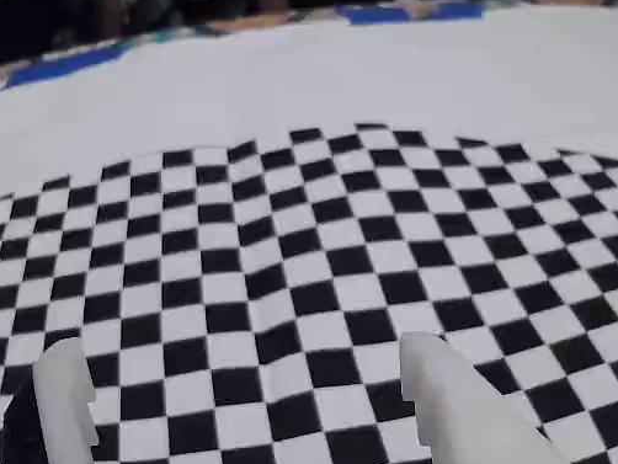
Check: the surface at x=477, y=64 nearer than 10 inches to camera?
Nope.

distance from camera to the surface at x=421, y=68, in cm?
Approx. 50.8 centimetres.

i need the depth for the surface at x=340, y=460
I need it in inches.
Approx. 9.4 inches.

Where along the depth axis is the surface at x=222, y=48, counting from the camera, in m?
Approx. 0.571 metres.

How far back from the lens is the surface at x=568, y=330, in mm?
Approx. 280 millimetres.

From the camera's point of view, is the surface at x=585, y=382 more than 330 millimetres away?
Nope.

